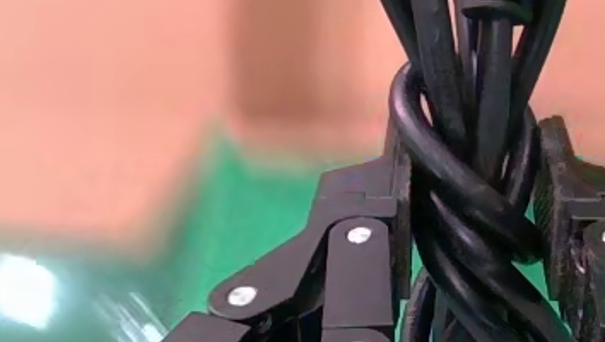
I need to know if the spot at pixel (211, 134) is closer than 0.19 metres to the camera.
No
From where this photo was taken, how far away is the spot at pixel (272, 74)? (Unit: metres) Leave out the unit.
0.301
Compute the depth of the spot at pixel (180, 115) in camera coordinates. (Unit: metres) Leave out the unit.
0.290
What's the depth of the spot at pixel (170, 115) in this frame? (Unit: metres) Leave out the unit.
0.290
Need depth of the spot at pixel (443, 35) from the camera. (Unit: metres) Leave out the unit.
0.134
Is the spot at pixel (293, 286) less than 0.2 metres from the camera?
Yes
